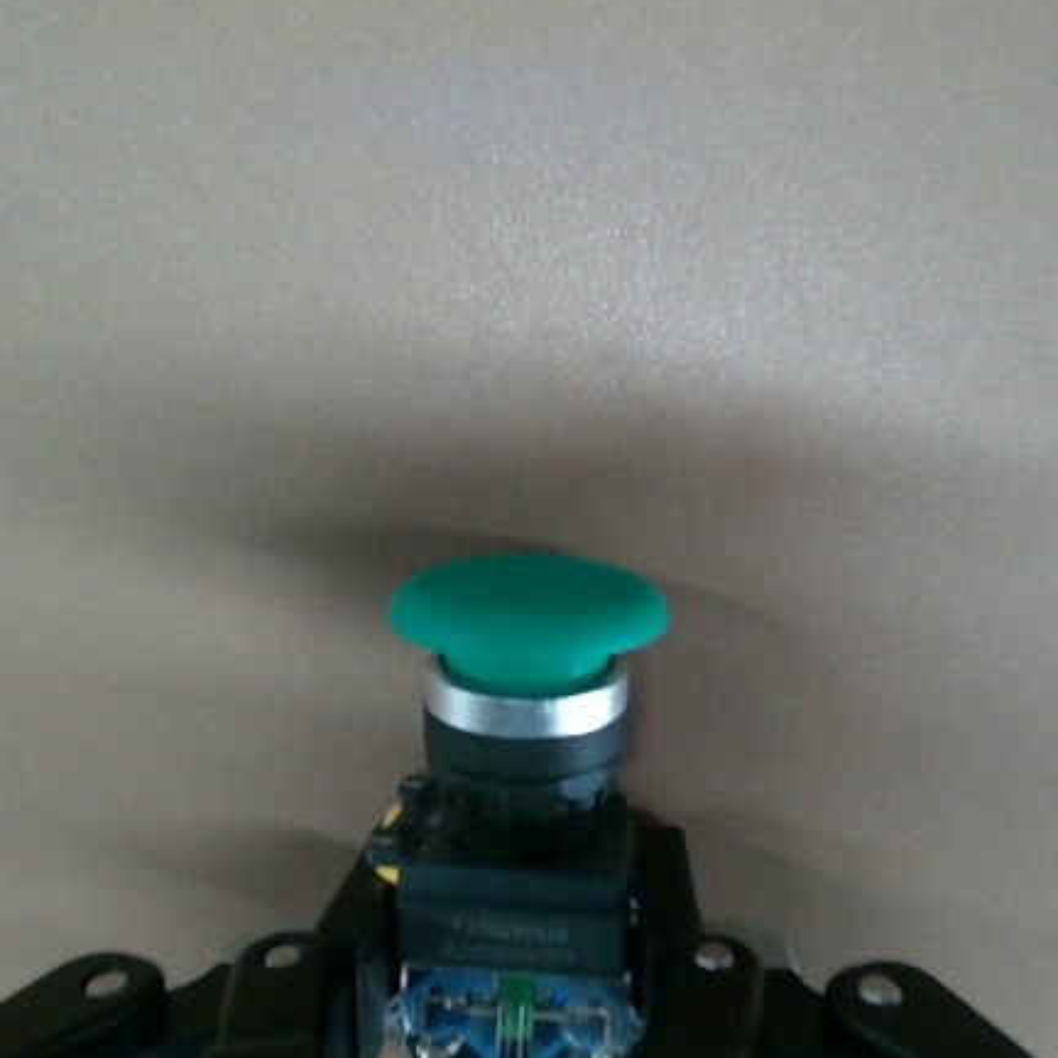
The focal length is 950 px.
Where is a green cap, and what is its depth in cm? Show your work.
Location: (520, 623)
Edge pixels: (393, 625), (664, 625)
Span in the image = 664 - 393 = 271 px
Real span: about 3.7 cm
Distance = focal length * real span / span in the image = 950 * 3.7 / 271 = 13.0 cm
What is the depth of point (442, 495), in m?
0.146
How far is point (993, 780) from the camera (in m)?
0.149
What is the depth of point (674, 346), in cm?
14.0
